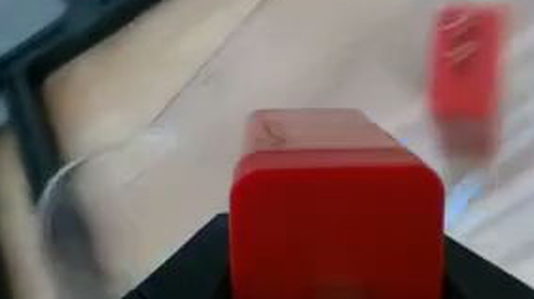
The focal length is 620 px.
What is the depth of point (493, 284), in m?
0.078
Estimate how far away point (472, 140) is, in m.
0.273
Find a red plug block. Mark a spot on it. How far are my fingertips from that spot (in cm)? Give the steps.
Where the fingertips would meet: at (318, 244), depth: about 11.0 cm
Red plug block: at (472, 25), depth: about 25.0 cm
Forward = object depth - fingertip depth = 25.0 - 11.0 = 14.0 cm
Right of the fingertips: about 7.6 cm
Down from the fingertips: about -6.5 cm
Straight-line distance = sqrt(forward^2 + right^2 + down^2) = sqrt(14.0^2 + 7.6^2 + (-6.5)^2) = 17.2 cm
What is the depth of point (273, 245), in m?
0.077
